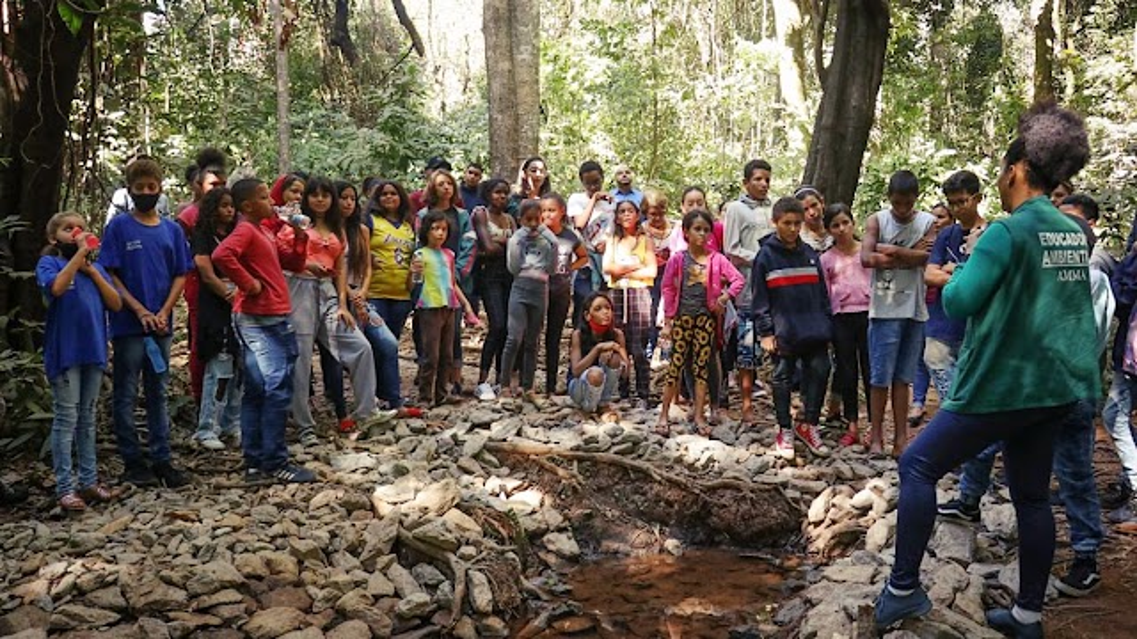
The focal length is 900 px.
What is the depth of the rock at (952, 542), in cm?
448.4
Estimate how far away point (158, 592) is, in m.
3.82
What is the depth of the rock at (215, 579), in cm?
398.4
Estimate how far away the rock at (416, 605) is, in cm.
415.6
